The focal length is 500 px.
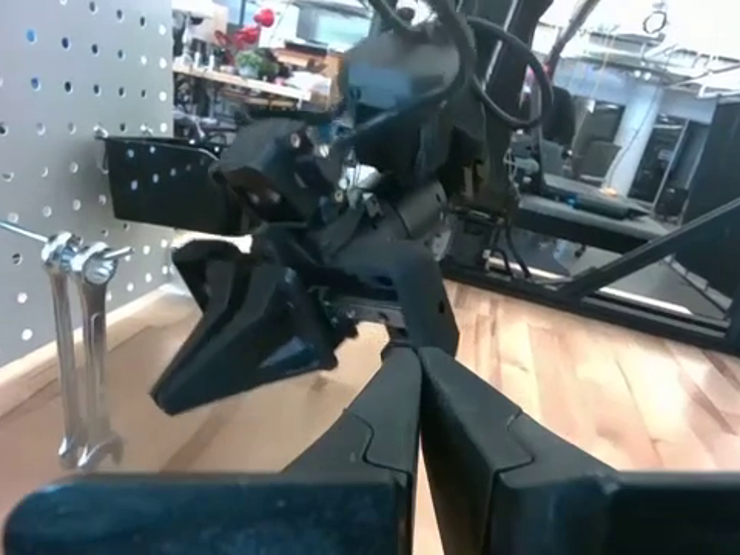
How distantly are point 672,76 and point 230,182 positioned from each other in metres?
4.78

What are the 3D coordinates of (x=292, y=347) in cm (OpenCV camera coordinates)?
(-3.7, 3.4, 23.9)

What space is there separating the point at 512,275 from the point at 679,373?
0.746 feet

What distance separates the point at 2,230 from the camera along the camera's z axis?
0.939 ft

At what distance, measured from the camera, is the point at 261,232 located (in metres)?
0.26

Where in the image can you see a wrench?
(67,349)

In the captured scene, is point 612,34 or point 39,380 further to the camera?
point 612,34

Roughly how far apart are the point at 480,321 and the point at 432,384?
0.48m

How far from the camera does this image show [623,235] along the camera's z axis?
1.04 meters

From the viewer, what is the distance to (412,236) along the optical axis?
0.29m

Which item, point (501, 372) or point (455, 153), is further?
point (501, 372)

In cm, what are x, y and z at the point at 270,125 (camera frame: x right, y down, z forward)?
(-4.7, -7.1, 23.6)

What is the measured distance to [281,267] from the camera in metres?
0.23

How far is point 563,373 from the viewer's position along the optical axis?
1.547 feet

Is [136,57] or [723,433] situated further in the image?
[723,433]

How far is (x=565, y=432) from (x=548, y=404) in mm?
37

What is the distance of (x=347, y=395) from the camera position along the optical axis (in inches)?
14.34

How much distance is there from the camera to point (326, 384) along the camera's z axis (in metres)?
0.37
